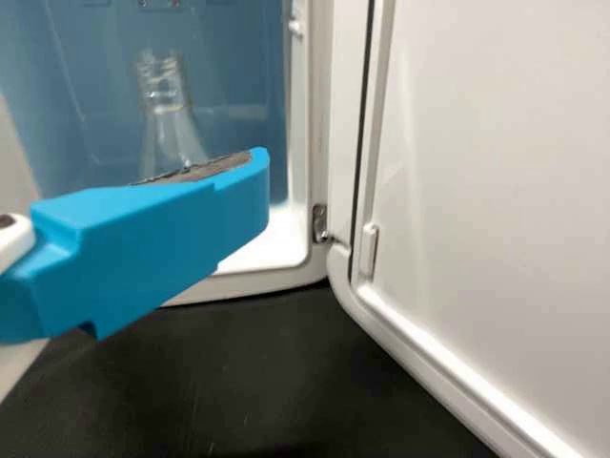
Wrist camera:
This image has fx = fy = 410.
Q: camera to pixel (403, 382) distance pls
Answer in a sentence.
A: Pixel (403, 382) sits about 257 millimetres away.
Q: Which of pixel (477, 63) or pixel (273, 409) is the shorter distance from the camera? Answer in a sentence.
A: That would be pixel (477, 63).
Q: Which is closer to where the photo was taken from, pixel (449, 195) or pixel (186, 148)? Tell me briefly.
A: Should be pixel (449, 195).
